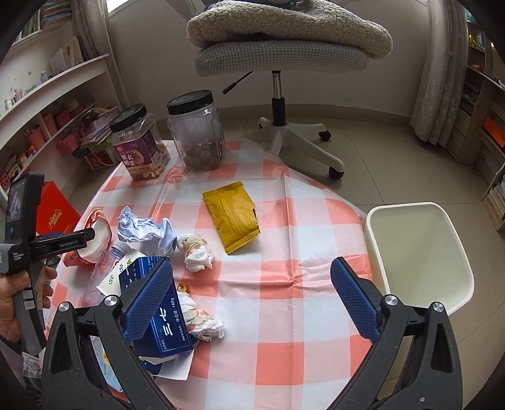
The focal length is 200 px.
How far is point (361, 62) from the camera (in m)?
0.335
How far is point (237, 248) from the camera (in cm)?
27.0
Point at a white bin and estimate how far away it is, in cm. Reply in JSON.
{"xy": [416, 252], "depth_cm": 33.2}
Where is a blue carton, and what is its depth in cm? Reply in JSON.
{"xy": [167, 338], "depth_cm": 14.1}
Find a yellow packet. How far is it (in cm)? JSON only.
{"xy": [230, 205], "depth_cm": 30.6}
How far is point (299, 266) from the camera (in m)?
0.246
